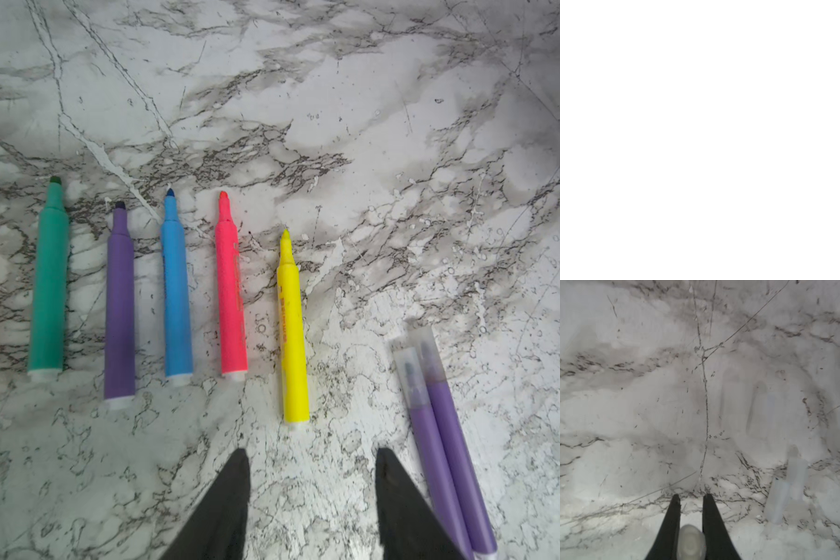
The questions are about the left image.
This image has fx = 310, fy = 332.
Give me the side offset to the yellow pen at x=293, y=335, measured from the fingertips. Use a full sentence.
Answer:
The lateral move that lines the hand up with the yellow pen at x=293, y=335 is 9 mm left.
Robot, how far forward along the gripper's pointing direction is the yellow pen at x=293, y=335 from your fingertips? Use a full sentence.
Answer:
The forward offset of the yellow pen at x=293, y=335 from the gripper's fingertips along the gripper's axis is 100 mm.
